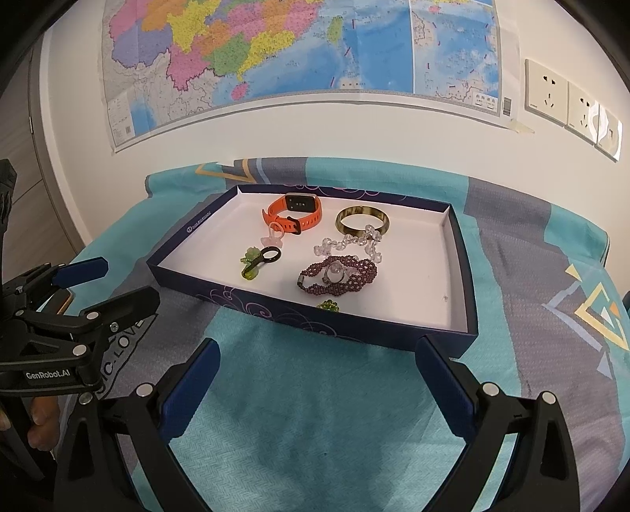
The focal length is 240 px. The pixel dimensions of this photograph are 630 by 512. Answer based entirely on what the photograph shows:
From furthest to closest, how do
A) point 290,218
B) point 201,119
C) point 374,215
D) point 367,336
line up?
point 201,119
point 374,215
point 290,218
point 367,336

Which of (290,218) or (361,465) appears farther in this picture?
(290,218)

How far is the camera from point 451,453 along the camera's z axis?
97 millimetres

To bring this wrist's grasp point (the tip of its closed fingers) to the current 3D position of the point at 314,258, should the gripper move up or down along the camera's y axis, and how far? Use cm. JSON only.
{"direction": "up", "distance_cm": 5.0}

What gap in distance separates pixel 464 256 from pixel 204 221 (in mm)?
295

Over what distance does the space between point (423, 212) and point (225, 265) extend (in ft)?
0.77

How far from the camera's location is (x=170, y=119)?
1.216 feet

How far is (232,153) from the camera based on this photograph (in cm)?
39.6

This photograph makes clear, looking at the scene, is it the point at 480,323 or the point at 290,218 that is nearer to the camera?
the point at 480,323

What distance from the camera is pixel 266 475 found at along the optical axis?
10.1 cm

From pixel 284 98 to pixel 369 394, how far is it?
39.8 centimetres

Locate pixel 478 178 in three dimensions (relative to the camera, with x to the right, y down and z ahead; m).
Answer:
(0.250, -0.145, 0.289)

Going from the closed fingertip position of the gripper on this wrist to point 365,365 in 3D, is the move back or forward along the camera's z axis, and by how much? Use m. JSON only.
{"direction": "forward", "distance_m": 0.023}

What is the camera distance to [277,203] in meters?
0.30

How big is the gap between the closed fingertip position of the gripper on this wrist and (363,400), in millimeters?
52

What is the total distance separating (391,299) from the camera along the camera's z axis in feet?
0.63

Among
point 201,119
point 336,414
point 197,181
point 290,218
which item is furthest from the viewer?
point 197,181

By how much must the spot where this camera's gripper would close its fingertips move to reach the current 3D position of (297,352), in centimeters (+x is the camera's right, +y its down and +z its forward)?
(-1.5, 2.0, 3.6)

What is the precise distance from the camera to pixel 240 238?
27.2 centimetres

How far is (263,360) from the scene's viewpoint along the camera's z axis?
6.36 inches

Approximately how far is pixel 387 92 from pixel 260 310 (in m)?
0.33

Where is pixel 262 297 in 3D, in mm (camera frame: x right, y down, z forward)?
(-38, 18, 166)

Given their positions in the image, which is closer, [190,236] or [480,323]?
[480,323]

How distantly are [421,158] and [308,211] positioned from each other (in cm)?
19.1

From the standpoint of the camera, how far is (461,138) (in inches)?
10.37

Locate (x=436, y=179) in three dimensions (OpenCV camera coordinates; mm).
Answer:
(177, -137, 305)

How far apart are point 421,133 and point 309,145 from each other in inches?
6.96
